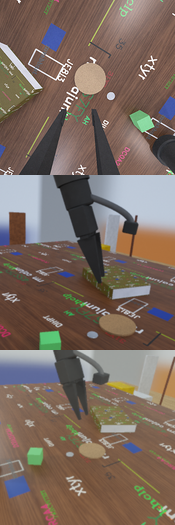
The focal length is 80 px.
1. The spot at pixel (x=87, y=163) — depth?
24.1cm
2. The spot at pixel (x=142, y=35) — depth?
20.4cm
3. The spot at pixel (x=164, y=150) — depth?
21.1cm
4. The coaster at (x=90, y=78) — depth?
21.1cm
